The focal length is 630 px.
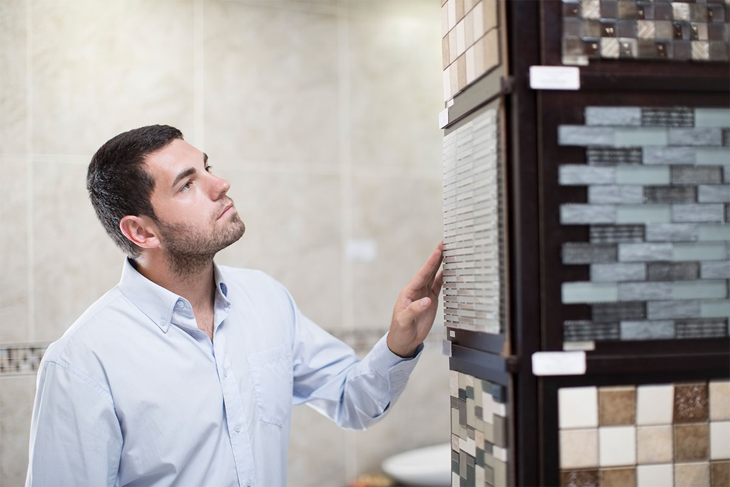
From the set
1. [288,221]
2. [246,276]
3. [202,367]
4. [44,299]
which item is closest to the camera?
[202,367]

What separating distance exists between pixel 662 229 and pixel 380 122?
7.12 feet

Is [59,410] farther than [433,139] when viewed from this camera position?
No

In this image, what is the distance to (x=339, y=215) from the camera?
2869 mm

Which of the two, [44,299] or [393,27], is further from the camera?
[393,27]

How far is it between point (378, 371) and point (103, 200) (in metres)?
0.80

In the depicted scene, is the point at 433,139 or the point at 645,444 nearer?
the point at 645,444

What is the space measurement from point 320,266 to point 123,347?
1.52m

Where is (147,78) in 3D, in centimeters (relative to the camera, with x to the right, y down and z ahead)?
(-88, -66, 252)

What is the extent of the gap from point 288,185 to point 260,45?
620 millimetres

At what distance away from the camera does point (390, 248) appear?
2971 mm

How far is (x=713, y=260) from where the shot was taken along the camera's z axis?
918mm

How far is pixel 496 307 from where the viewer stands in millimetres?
909

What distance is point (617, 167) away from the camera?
0.89 metres

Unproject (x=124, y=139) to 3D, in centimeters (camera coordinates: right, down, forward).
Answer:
(-58, -25, 150)

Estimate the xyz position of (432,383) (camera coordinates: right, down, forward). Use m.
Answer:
(0.33, 0.68, 3.03)

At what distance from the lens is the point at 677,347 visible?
2.97 ft

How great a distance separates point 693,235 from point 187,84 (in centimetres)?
216

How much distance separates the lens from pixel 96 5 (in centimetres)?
245

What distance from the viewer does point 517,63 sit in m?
0.87

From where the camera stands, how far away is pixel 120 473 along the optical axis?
1315 mm

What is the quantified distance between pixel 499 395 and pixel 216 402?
28.7 inches

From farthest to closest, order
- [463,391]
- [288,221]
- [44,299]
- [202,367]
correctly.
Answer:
1. [288,221]
2. [44,299]
3. [202,367]
4. [463,391]
